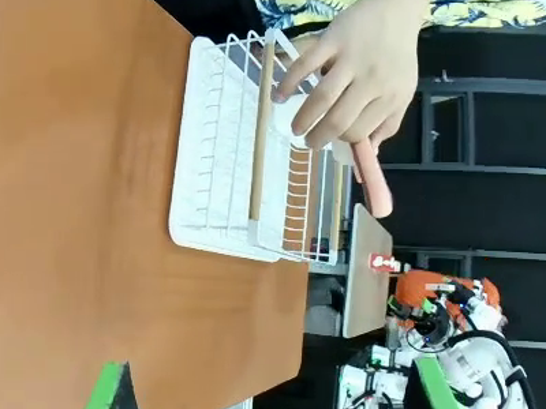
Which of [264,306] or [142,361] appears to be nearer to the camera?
[142,361]

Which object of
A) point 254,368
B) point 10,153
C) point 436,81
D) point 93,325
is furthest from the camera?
point 436,81

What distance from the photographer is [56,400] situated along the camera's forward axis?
0.459 m

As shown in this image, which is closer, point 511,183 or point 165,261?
point 165,261

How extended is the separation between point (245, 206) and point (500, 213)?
4.616 metres

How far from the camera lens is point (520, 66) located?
4.943 meters

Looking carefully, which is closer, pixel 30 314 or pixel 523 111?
pixel 30 314

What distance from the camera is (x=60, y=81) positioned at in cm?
46.4

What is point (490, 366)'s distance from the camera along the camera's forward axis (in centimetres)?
110.6

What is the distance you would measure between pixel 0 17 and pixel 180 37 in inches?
12.74

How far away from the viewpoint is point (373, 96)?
1.479ft

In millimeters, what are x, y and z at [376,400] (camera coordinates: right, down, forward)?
(560, 1049, 2486)

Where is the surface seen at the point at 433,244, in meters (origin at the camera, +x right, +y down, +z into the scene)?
(1.703, 0.413, 5.059)

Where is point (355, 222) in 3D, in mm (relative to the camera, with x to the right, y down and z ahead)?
(358, 78, 2128)

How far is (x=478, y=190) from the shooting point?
4.956m

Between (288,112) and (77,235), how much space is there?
66.1 cm

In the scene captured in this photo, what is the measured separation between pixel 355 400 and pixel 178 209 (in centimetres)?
168.4

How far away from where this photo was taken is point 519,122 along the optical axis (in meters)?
4.878

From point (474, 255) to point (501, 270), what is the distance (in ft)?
1.089

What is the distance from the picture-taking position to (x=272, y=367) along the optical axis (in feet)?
3.444

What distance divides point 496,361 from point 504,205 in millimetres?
4162

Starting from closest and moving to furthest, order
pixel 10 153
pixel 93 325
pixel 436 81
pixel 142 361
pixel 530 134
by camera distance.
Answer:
pixel 10 153
pixel 93 325
pixel 142 361
pixel 530 134
pixel 436 81

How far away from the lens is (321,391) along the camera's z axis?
2.059 metres
